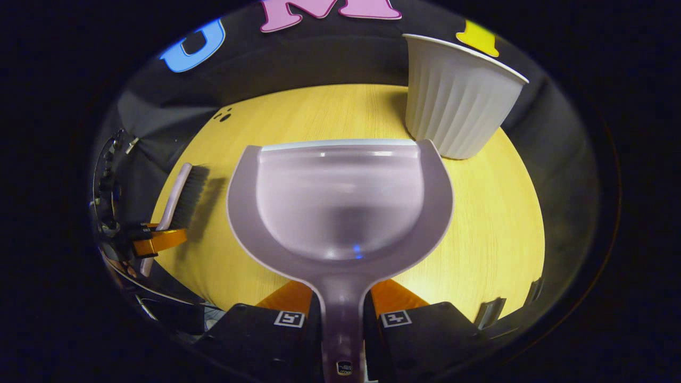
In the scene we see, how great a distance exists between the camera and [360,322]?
7.3 centimetres

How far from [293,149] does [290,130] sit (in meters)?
0.213

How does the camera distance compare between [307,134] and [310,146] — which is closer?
[310,146]

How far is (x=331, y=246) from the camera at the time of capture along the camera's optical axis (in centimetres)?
14.7

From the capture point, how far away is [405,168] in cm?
16.5

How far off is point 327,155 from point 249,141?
0.264 meters

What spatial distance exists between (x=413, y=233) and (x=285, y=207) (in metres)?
0.126

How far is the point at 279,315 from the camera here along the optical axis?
62mm

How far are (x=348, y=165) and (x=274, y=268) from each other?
0.127 metres

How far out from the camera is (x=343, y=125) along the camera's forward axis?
0.341 m

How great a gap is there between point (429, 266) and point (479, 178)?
20.8 cm

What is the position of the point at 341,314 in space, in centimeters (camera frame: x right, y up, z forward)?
(0.0, -8.4, 8.2)

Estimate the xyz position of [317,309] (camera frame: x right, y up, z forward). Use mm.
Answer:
(-14, -77, 80)

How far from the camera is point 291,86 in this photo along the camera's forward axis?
44.8 centimetres

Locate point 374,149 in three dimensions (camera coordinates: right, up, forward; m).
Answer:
(0.033, 0.053, 0.163)

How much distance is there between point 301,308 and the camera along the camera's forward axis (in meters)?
0.078

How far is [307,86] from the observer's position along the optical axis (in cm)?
45.6

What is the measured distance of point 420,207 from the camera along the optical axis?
153mm

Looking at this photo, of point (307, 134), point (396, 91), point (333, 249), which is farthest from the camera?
point (396, 91)

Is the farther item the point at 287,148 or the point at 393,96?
the point at 393,96

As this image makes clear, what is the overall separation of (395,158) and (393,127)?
21.5 cm

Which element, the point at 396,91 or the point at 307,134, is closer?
the point at 307,134

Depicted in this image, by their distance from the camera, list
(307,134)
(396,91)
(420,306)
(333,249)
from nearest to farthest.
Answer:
(420,306) < (333,249) < (307,134) < (396,91)
